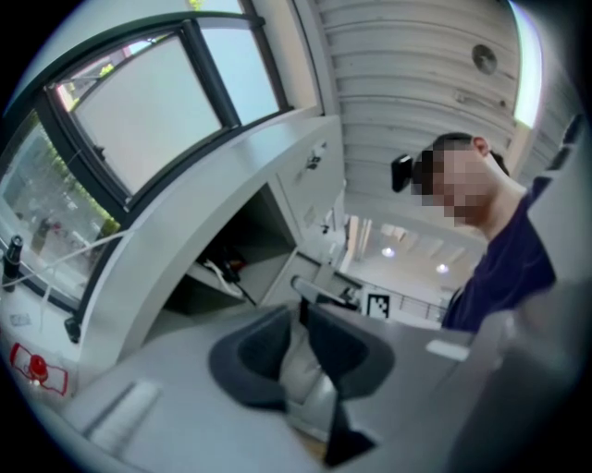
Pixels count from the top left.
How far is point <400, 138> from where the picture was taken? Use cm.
Somewhere near 95 centimetres.
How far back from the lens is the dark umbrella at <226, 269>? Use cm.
It's about 36 centimetres away.
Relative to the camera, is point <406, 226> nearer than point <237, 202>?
no
